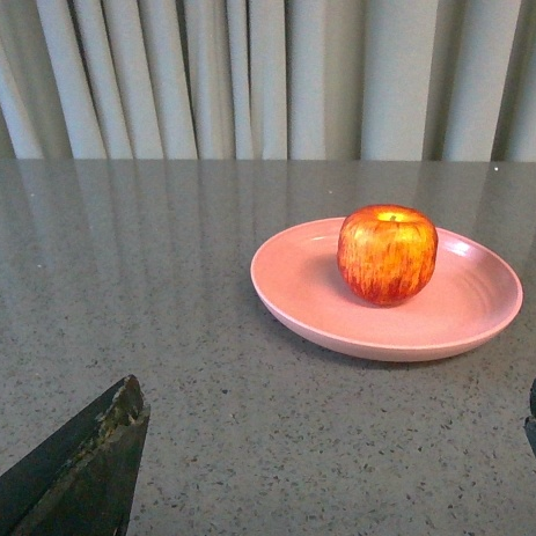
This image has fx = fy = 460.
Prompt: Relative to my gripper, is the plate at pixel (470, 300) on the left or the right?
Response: right

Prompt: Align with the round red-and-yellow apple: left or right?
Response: right

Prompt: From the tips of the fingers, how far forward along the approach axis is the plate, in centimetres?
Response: about 20.4 cm

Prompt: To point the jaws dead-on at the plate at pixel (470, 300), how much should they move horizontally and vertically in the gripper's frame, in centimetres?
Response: right 12.4 cm / down 10.7 cm

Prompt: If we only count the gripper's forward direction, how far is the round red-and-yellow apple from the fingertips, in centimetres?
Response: about 18.9 cm

